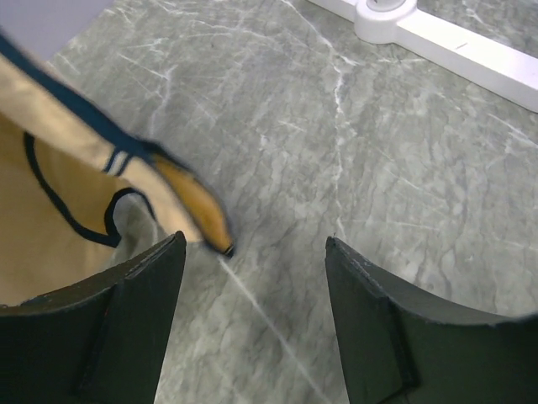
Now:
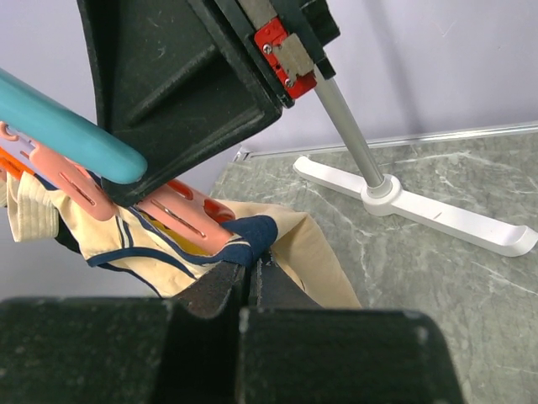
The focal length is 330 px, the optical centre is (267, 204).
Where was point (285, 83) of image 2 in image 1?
moved
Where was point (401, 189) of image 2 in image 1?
[415, 7]
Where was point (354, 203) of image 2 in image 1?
[340, 23]
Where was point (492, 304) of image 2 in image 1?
[504, 166]
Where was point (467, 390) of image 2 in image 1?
[449, 263]
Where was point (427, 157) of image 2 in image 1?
out of view
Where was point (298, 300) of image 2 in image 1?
on the gripper
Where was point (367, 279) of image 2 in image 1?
[339, 114]
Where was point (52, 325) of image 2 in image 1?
on the gripper
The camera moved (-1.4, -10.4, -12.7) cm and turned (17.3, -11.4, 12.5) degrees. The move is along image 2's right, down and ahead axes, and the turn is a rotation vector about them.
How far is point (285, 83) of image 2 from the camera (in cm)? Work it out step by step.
Match in image 1: it moved, so can't triangulate
Depth by eye: about 8.5 cm
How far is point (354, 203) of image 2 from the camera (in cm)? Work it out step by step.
Match in image 1: (340, 23)
Lens distortion: small
Corrected for the turn = (340, 23) rotated by (-17.3, 11.4, -12.5) degrees = (371, 114)
Shift in y = 114 - 203 = -89 px
Pixels from centre = 114 - 204 = -90 px
Depth = (focal length * move down - pixels from centre * move ahead) / shift = (330 * (-10.4) - (-90) * (-12.7)) / (-89) = (-3432 - 1143) / (-89) = -4575 / (-89) = 51.4 cm
